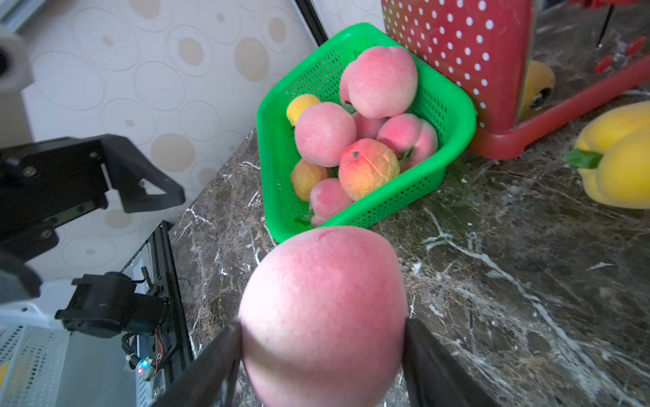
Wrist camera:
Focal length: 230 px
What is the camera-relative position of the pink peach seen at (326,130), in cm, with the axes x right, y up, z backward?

(0.3, 8.1, -27.8)

